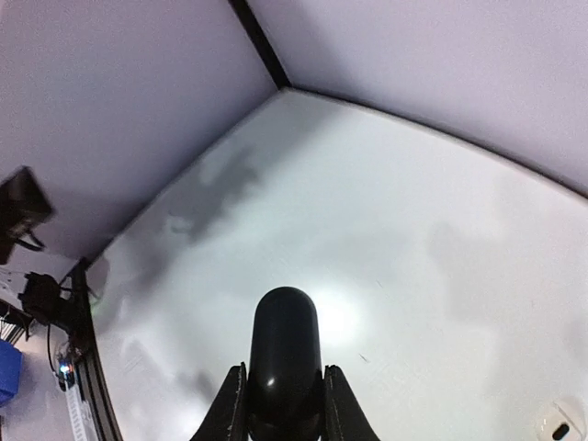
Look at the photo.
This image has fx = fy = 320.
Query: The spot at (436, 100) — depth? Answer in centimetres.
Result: ~44.9 cm
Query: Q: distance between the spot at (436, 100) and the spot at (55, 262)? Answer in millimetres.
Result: ~947 mm
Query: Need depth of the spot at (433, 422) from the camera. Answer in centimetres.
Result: ~24.2 cm
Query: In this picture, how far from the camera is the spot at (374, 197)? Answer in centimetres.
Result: ~44.6 cm
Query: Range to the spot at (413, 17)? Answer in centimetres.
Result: ~35.8 cm
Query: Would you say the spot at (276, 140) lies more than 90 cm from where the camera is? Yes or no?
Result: no
